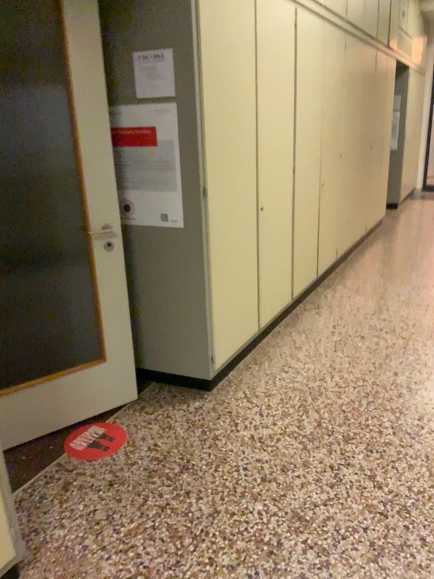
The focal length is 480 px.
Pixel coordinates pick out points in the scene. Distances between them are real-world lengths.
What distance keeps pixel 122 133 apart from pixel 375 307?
240cm

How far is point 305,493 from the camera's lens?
77.5 inches

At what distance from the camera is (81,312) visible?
9.42 ft

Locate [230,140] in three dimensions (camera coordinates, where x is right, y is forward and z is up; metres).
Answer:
(0.08, 2.56, 0.76)

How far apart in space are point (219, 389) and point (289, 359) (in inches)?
21.5

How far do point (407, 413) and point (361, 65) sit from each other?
3.73 metres

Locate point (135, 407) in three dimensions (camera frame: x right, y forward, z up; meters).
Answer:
(-0.44, 2.63, -0.67)

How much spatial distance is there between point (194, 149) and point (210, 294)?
2.46ft

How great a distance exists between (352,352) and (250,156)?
4.57 feet

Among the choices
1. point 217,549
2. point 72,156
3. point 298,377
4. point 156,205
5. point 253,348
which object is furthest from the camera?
point 253,348

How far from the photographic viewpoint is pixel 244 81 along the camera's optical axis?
8.55 feet

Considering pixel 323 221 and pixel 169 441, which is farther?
pixel 323 221

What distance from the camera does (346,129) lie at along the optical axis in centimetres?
462

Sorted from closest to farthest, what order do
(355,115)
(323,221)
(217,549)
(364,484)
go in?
(217,549) → (364,484) → (323,221) → (355,115)

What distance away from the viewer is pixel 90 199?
2.25 metres

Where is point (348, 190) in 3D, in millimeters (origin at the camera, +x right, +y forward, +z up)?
(1344, 4918, 947)

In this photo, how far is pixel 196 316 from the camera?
258 centimetres

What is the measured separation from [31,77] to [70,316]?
132 centimetres

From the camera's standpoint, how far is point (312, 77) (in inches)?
142

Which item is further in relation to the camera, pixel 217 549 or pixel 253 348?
pixel 253 348

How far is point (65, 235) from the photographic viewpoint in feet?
8.73

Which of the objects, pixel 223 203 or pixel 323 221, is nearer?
pixel 223 203

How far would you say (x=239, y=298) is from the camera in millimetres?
2916
